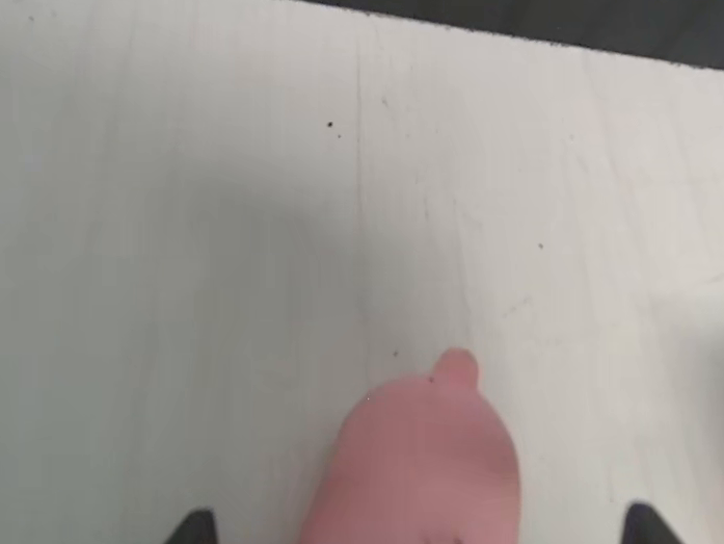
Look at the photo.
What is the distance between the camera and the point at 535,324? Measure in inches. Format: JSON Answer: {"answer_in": 6}
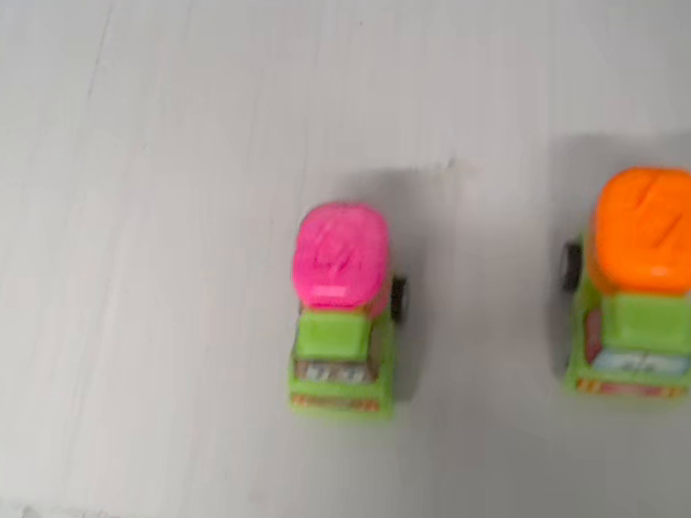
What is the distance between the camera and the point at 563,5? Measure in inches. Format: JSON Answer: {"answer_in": 9}
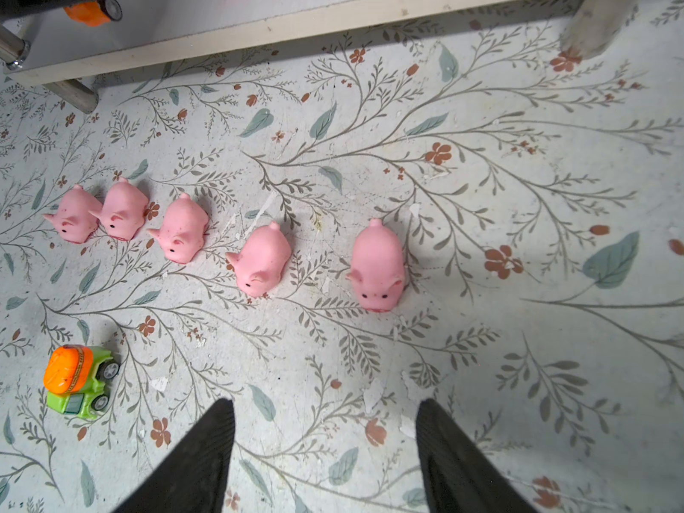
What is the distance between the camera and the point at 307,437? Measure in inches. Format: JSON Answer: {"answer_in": 7}
